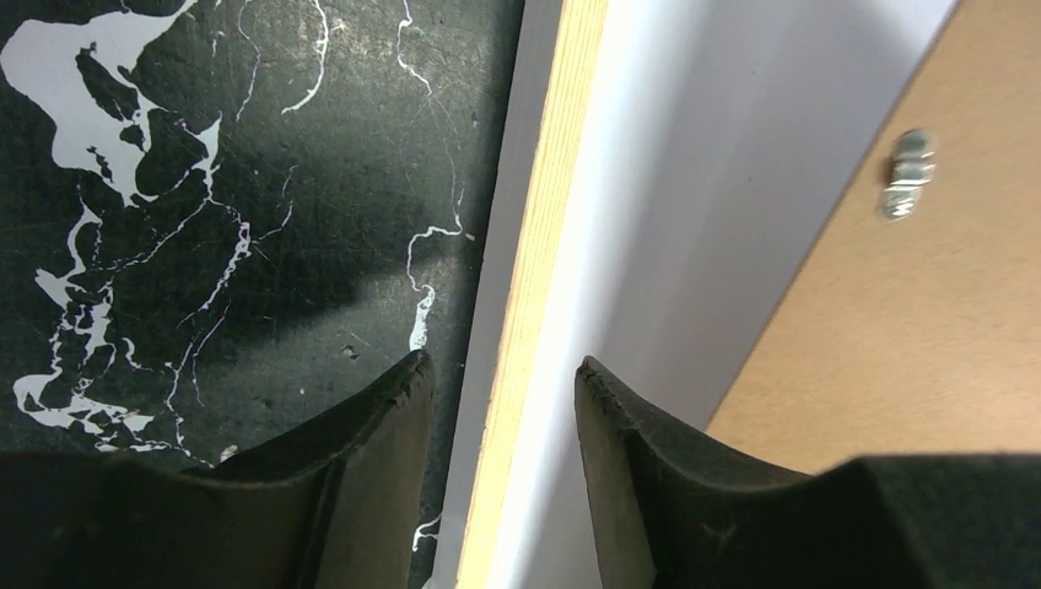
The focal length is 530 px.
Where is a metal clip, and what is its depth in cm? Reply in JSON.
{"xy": [909, 174], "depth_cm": 13.4}
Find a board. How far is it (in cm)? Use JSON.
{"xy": [885, 318], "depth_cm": 14.8}
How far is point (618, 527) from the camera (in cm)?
9.0
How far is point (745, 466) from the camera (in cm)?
7.3
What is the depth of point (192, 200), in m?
0.133
